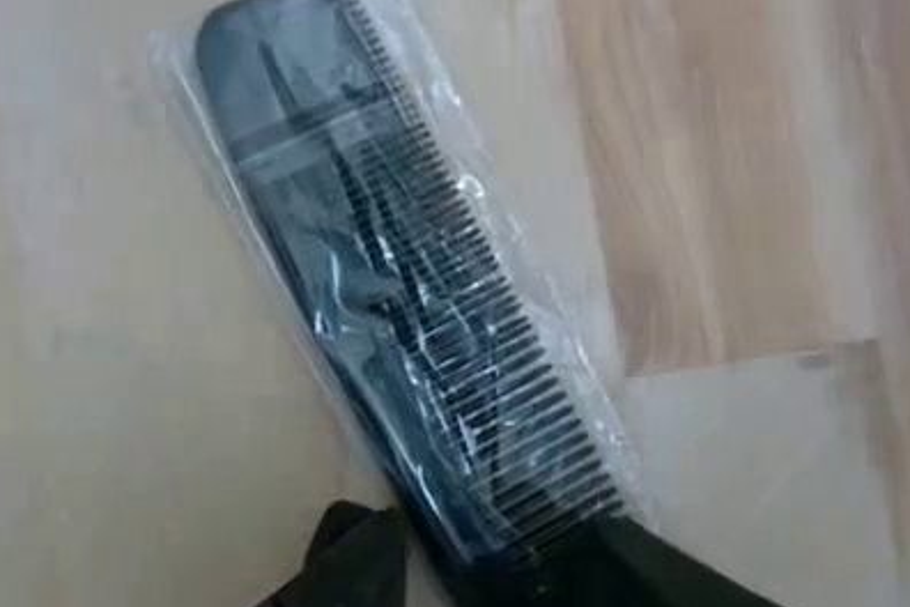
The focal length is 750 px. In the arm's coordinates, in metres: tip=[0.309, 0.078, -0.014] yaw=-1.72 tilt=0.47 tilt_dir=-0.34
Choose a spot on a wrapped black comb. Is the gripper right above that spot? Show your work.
Wrapped black comb: pixel (423, 371)
Going straight down, the gripper lands at: (494, 537)
Error right in the picture ≈ -0.011 m
Error up in the picture ≈ 0.024 m
Picture right, in the arm's axes = (cos(yaw), sin(yaw)) = (cos(-1.72), sin(-1.72)) = (-0.149, -0.989)
Picture up, in the arm's axes = (-sin(yaw), cos(yaw)) = (0.989, -0.149)
Move = error right * picture right + error up * picture up = -0.011 * (-0.149, -0.989) + 0.024 * (0.989, -0.149) = (0.025, 0.007) m
New position = tip + move = (0.309, 0.078) + (0.025, 0.007) = (0.334, 0.085) m
Length of the move = sqrt(0.025^2 + 0.007^2) = 0.026 m
Lined up (within 0.02 m)? 0.026 >= 0.02, so no
